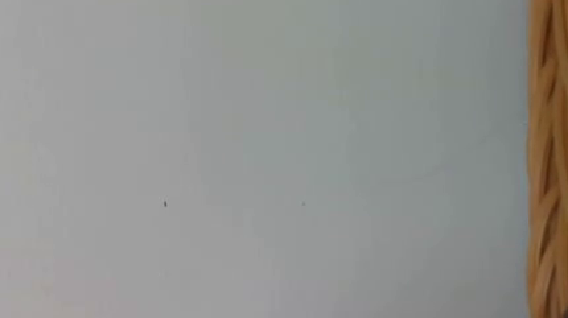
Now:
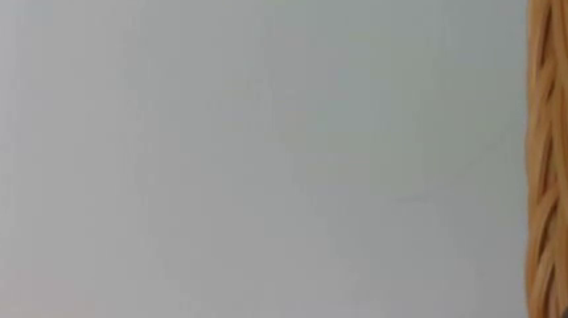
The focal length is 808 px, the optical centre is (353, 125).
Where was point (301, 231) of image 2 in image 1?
[145, 70]
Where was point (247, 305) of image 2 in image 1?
[86, 152]
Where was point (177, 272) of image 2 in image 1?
out of view
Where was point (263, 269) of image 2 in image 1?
[102, 113]
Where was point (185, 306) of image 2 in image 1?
[11, 156]
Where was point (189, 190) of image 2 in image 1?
[3, 25]
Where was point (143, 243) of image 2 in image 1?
out of view
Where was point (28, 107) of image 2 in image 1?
out of view
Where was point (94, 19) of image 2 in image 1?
out of view
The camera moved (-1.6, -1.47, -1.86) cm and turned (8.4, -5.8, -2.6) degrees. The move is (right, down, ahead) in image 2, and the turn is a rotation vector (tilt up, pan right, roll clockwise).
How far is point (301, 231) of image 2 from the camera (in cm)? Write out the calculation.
Same point in image 1: (145, 70)
Lens distortion: small
With the camera's turn undone = (145, 70) rotated by (-8.4, 5.8, 2.6) degrees = (230, 181)
Disparity in x = 230 - 301 = -71 px
Pixels from centre = 230 - 353 = -123 px
Depth = (focal length * move right - pixels from centre * move ahead) / disparity = (808 * (-1.6) - (-123) * (-1.86)) / (-71) = (-1292.8 - 228.78) / (-71) = -1521.58 / (-71) = 21.4 cm
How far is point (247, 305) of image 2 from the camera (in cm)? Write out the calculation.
Same point in image 1: (86, 152)
Lens distortion: small
With the camera's turn undone = (86, 152) rotated by (-8.4, 5.8, 2.6) degrees = (167, 259)
Disparity in x = 167 - 247 = -80 px
Pixels from centre = 167 - 353 = -186 px
Depth = (focal length * move right - pixels from centre * move ahead) / disparity = (808 * (-1.6) - (-186) * (-1.86)) / (-80) = (-1292.8 - 345.96) / (-80) = -1638.76 / (-80) = 20.5 cm
